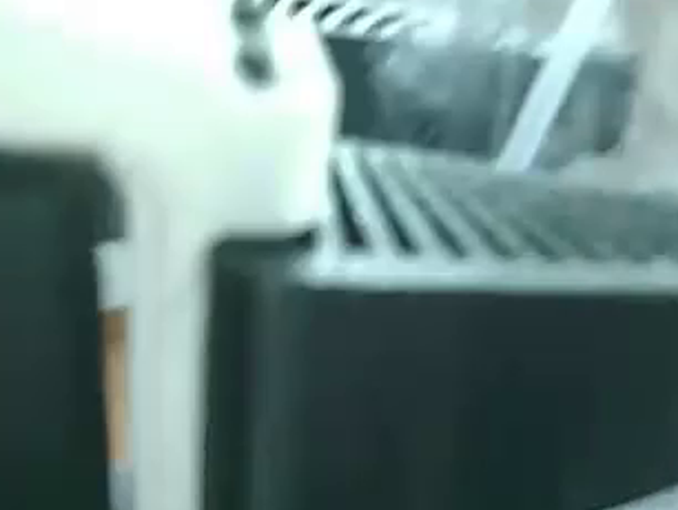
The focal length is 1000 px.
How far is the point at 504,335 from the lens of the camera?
2.07 inches

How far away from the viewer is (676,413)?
5.7cm

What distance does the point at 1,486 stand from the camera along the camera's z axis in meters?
0.05

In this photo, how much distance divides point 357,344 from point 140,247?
1.2 centimetres

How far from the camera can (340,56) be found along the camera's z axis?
0.12 metres

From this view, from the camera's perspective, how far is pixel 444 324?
51mm

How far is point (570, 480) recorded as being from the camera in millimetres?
56

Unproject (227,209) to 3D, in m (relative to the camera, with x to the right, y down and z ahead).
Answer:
(-0.006, -0.002, 0.051)

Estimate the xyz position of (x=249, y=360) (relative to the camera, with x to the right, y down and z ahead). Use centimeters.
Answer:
(-0.4, 0.5, 5.0)

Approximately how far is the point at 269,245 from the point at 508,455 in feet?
0.06

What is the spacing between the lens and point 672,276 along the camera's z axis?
56mm

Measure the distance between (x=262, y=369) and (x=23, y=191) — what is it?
14 mm

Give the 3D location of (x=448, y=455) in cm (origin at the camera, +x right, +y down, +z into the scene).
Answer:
(0.6, 1.1, 5.4)

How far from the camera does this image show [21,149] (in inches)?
1.94

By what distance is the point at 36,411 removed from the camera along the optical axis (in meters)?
0.05

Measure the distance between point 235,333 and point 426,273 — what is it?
0.01 metres
